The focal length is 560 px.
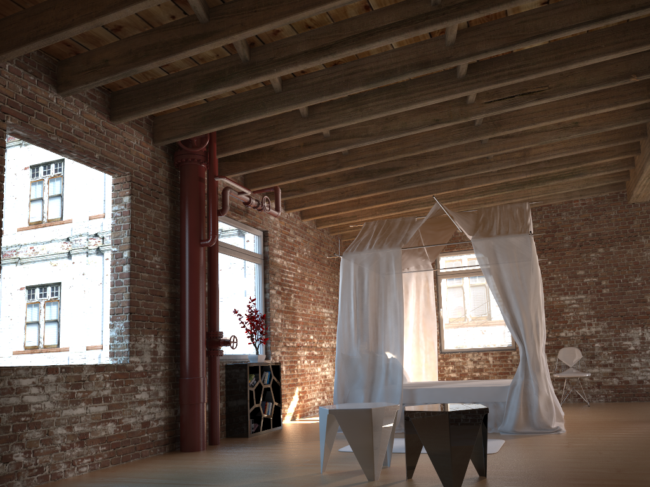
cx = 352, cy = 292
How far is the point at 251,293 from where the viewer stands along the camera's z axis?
294 inches

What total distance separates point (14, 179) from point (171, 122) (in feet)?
61.6

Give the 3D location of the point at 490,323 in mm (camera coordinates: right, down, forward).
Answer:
(2374, 550, 9658)

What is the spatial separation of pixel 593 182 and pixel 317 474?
6729mm

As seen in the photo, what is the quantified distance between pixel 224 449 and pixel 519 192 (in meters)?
6.12

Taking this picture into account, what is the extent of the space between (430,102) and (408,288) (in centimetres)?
350

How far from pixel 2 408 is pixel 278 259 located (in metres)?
4.58

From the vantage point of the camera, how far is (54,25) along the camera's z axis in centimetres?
385

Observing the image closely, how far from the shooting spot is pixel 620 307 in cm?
890

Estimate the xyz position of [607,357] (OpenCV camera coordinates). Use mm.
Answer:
(4041, 1050, 8888)

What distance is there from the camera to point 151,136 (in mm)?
5658

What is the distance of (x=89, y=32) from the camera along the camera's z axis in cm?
429

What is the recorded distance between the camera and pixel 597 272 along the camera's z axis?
9.07 m

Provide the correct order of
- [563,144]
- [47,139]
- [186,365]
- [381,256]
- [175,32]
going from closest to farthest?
1. [175,32]
2. [47,139]
3. [186,365]
4. [381,256]
5. [563,144]

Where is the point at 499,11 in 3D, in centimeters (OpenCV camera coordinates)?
(105, -204, 405)

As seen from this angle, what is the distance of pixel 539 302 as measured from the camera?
603cm

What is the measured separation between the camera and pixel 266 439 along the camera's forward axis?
20.4ft

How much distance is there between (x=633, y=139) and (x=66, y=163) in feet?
62.8

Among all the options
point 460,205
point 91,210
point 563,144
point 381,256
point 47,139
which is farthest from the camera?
point 91,210

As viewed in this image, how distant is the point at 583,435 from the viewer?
544 cm

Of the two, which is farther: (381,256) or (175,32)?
(381,256)

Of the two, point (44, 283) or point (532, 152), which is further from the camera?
point (44, 283)

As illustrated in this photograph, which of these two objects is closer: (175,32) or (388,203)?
(175,32)
